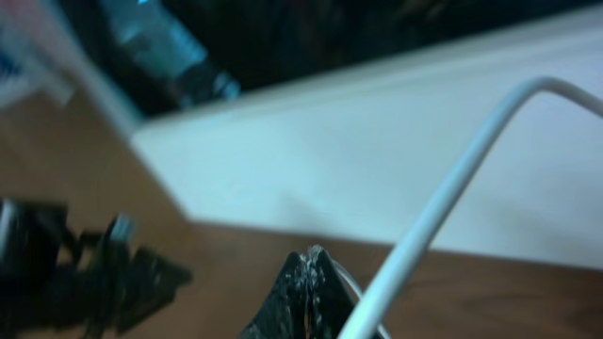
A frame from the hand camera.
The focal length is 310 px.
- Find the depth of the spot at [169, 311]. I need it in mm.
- Approx. 767 millimeters.
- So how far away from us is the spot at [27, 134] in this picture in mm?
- Approx. 763 millimeters.
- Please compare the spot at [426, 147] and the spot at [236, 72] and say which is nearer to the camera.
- The spot at [426, 147].
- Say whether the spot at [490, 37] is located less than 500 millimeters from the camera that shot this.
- Yes.
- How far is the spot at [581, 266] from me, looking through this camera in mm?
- Approx. 477 millimeters.
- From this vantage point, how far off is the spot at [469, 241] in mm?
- Approx. 558 millimeters.
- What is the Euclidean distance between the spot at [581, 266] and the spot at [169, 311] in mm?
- Approx. 851 millimeters.
